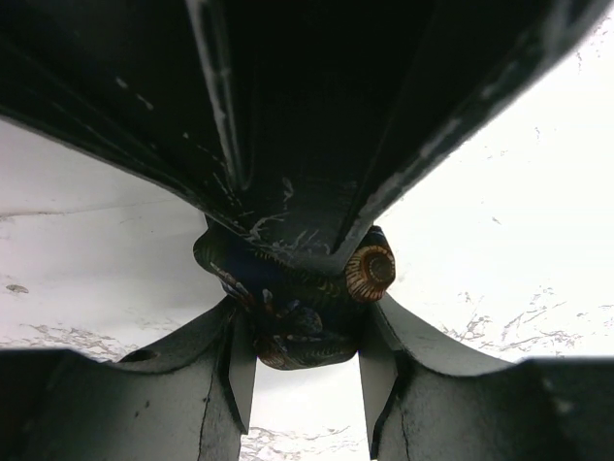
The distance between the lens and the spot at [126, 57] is 45 mm.
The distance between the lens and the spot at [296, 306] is 99 mm.
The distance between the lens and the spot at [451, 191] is 144 mm.
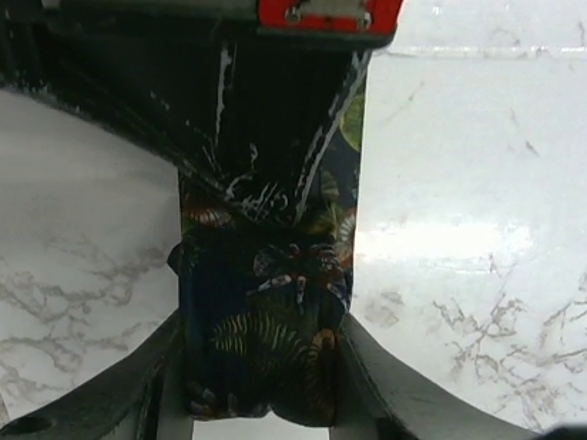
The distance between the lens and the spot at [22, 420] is 73 mm.
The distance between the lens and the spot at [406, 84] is 169 mm.
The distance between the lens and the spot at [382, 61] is 167 mm.
